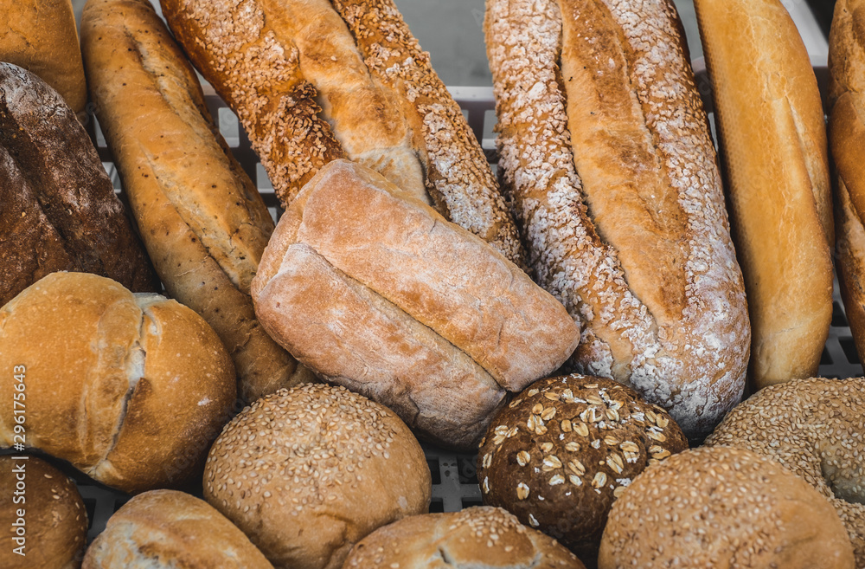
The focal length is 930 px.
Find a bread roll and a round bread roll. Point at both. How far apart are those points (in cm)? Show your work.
Bread roll: pixel (406, 306), depth ≈ 40.5 cm
Round bread roll: pixel (571, 454), depth ≈ 39.2 cm
Gap in the image plane ≈ 9.3 cm
Depth gap = 40.5 − 39.2 = 1.3 cm
Straight-line distance = √(gap in the image plane² + depth gap²) = √(9.3² + 1.3²) = 9.4 cm
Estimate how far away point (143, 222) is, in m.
0.462
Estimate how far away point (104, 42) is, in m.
0.483
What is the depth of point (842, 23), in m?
0.486
